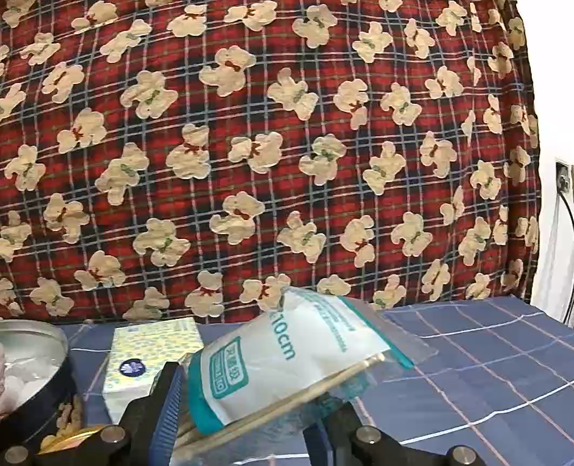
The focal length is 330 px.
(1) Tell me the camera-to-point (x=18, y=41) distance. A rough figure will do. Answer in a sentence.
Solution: In camera coordinates, point (x=18, y=41) has a depth of 35 centimetres.
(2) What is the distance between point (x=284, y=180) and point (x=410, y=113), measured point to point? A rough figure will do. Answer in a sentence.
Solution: The distance separating point (x=284, y=180) and point (x=410, y=113) is roughly 25 centimetres.
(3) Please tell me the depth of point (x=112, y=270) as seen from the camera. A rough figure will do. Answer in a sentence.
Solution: The camera sees point (x=112, y=270) at a depth of 42 centimetres.
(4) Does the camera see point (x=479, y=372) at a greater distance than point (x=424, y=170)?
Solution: no
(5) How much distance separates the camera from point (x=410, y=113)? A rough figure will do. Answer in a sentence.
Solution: From the viewpoint of this photo, point (x=410, y=113) is 50 centimetres away.
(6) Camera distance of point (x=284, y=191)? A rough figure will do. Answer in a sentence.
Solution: From the lens, point (x=284, y=191) is about 46 centimetres away.
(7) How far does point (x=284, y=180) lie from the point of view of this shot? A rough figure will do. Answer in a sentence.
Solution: From the viewpoint of this photo, point (x=284, y=180) is 46 centimetres away.
